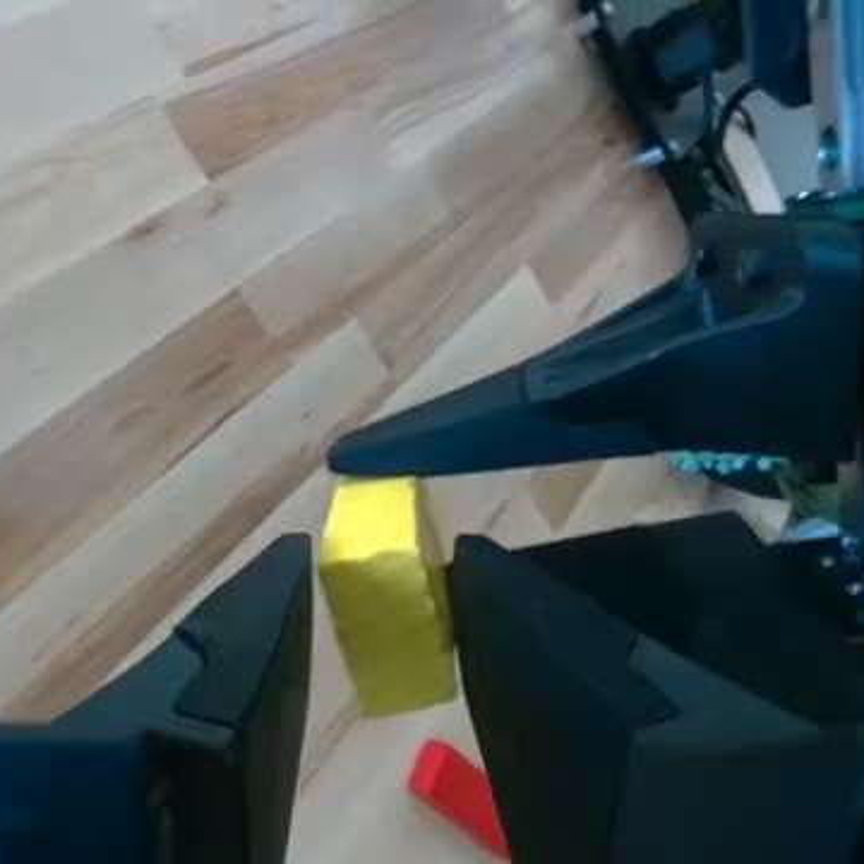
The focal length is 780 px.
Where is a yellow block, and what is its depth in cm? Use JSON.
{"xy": [380, 555], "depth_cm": 10.5}
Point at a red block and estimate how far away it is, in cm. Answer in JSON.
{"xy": [450, 783], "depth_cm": 36.0}
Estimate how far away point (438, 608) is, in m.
0.11
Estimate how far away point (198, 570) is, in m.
0.32
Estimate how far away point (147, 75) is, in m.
0.34
